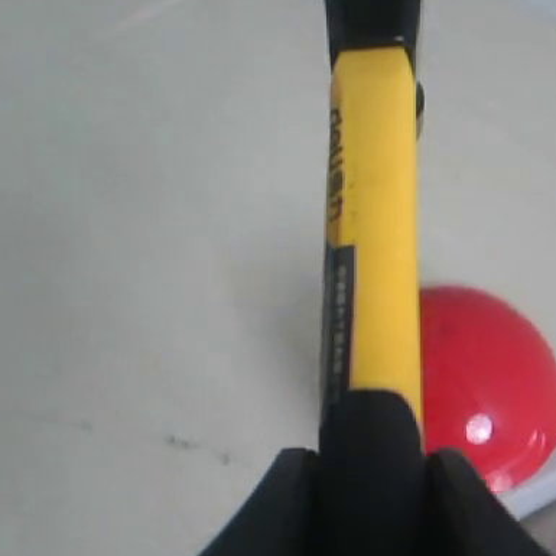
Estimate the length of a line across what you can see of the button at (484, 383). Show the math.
Actual size ≈ 9.6 cm
Endpoints: (450, 284), (530, 514)
Size in pixels = √((530 − 450)² + (514 − 284)²) = 244 px
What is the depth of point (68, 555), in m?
0.308
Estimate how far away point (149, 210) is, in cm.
43.9
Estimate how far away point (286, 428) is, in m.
0.331
